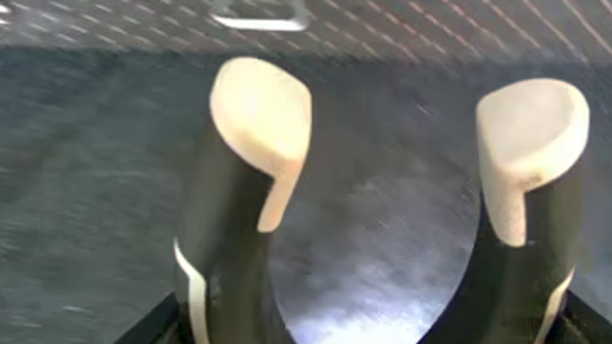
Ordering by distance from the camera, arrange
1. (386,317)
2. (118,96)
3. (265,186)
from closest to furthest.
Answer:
(265,186), (386,317), (118,96)

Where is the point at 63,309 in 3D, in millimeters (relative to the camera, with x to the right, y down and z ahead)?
(-150, 85, 364)

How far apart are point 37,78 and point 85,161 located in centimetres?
7.0

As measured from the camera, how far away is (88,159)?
1.246 feet

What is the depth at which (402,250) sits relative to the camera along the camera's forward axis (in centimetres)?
36.7

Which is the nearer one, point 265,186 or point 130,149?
point 265,186

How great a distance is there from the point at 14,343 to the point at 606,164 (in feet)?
1.340

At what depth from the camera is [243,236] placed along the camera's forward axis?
0.075 meters

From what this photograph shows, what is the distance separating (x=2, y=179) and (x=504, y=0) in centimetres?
34.1

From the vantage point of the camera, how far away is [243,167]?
0.231 feet

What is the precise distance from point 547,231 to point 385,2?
273 mm

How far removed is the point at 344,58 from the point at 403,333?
192 millimetres

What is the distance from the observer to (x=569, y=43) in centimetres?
35.0

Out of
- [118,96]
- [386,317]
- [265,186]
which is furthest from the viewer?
[118,96]

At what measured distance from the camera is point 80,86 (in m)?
0.389

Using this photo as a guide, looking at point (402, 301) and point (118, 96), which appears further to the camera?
point (118, 96)

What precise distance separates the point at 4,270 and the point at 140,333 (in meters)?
0.328

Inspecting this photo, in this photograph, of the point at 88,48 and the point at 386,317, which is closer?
the point at 386,317

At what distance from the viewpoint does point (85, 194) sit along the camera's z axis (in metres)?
0.376

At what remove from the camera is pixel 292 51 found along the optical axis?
15.20 inches

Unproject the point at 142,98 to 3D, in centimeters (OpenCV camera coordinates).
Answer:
(-11.2, -5.2, 38.7)

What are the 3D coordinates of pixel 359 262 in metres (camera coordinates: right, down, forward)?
(0.037, 0.059, 0.366)

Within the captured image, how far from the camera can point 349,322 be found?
0.360 metres
